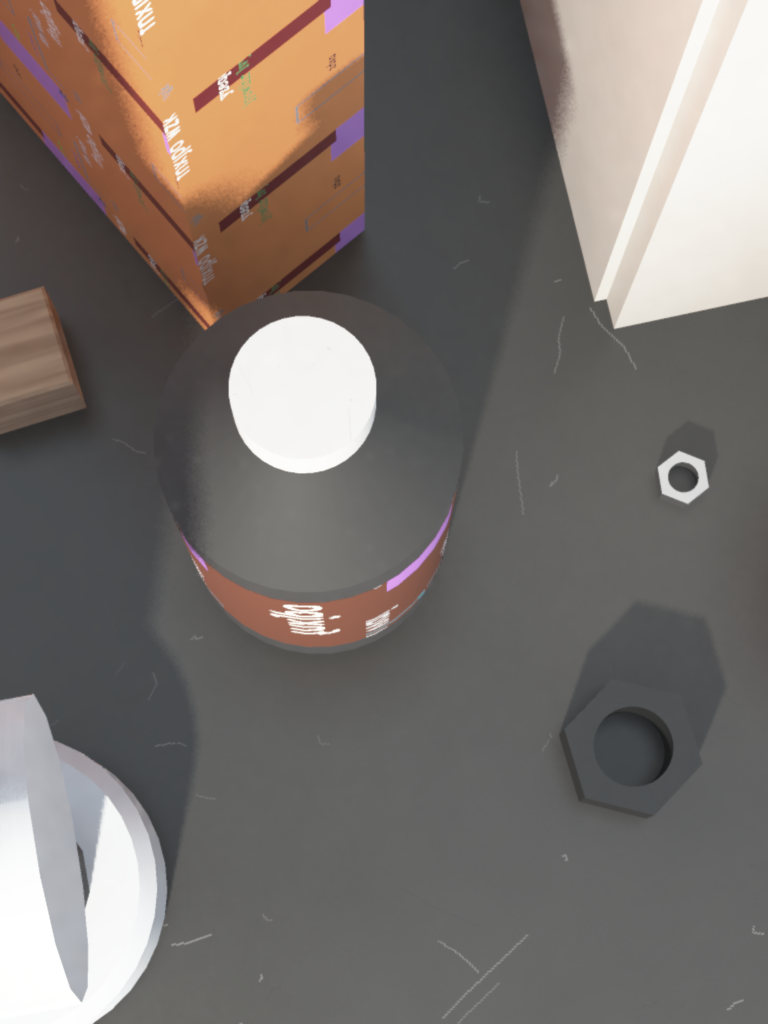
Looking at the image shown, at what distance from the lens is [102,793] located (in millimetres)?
535

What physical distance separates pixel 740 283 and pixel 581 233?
0.156ft

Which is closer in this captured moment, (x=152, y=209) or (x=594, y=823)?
(x=152, y=209)

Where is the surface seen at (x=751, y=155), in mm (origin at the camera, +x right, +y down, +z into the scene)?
(81, -79, 473)

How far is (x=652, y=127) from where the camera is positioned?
473mm

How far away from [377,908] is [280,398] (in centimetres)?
18.4

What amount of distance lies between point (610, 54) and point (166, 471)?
0.473 feet

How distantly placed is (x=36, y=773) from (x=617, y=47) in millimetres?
216

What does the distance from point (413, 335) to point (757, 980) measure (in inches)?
8.00

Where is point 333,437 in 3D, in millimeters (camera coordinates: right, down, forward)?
(-10, -15, 432)

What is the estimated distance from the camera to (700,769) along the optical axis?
57.2 cm

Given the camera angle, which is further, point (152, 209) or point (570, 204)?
point (570, 204)

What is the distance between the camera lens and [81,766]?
0.538 metres

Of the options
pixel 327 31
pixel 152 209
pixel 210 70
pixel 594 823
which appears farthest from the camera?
pixel 594 823

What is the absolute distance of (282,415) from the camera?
1.419 feet

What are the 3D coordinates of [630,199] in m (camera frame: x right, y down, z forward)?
(0.059, -0.075, 0.515)

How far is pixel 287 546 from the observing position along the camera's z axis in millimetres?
463

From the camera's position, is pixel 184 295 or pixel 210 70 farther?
pixel 184 295

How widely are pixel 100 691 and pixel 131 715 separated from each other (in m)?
0.011

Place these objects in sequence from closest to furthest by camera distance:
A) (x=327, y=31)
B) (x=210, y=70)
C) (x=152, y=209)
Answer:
(x=210, y=70), (x=327, y=31), (x=152, y=209)

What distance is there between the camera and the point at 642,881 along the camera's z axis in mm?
566

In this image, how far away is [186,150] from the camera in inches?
17.76

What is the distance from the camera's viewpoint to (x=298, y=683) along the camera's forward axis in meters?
0.576
